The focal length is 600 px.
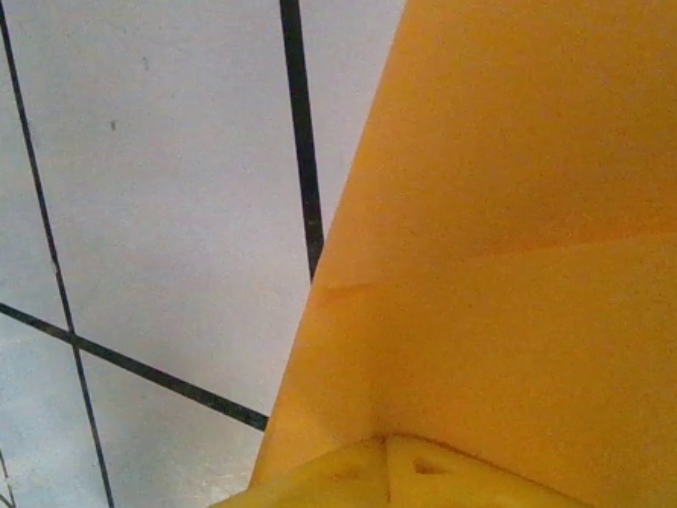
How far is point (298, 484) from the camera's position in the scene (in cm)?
7.5

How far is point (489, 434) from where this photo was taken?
2.99 inches

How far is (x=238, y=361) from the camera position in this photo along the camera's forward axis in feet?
0.38

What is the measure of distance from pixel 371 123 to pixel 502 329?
0.099ft

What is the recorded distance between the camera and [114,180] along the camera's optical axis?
0.13m

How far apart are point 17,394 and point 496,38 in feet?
0.70

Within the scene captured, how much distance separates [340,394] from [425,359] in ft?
0.06

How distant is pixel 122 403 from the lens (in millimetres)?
158

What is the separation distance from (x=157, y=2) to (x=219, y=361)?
2.63 inches

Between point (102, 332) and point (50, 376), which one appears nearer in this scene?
point (102, 332)

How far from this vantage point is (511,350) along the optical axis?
0.233 ft

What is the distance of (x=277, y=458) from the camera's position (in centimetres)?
10.6

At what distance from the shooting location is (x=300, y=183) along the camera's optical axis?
9.1cm

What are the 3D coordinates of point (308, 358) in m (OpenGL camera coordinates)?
(-0.005, -0.016, -0.094)

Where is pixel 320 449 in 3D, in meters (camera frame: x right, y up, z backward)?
(-0.003, -0.032, -0.098)

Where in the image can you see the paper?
[619, 256]

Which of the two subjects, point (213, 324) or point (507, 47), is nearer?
point (507, 47)

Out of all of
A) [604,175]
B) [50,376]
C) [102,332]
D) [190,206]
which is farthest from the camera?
[50,376]
